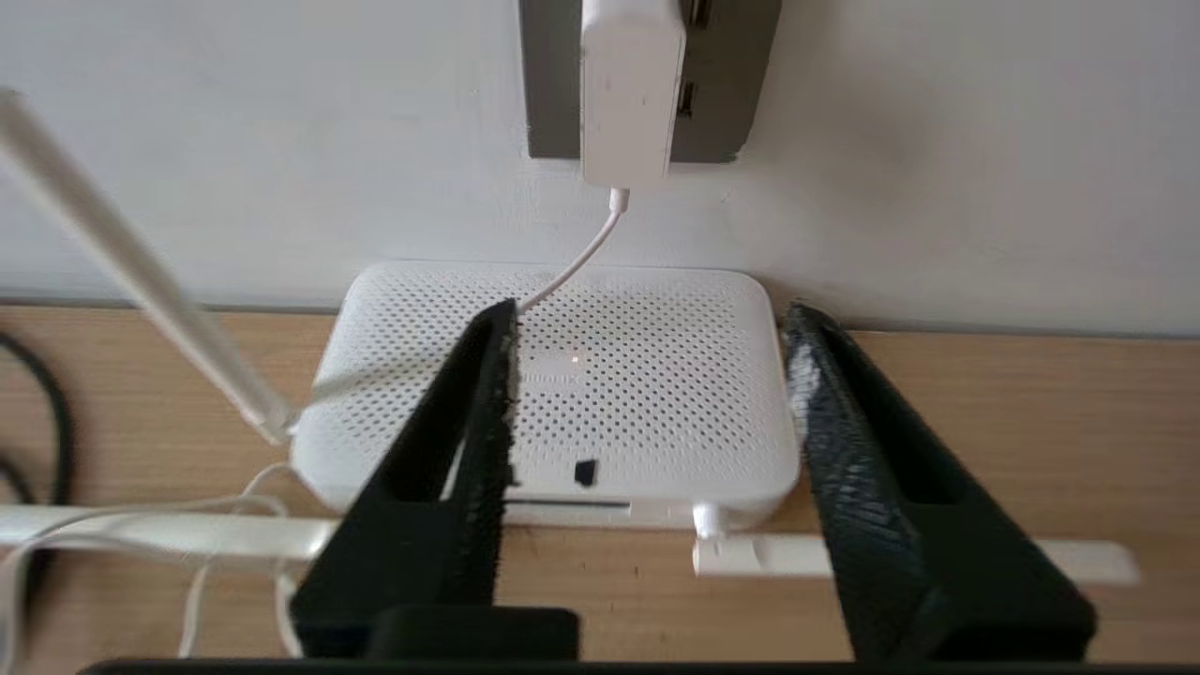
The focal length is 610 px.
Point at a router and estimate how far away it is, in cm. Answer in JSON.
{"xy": [647, 374], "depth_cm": 28.1}
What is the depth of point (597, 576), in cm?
25.3
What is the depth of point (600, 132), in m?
0.192
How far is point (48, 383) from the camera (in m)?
0.312
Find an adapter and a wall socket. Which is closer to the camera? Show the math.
Adapter: at (626, 88), depth ≈ 18.1 cm
Wall socket: at (726, 84), depth ≈ 22.5 cm
Compare the depths: 18.1 < 22.5
Answer: adapter
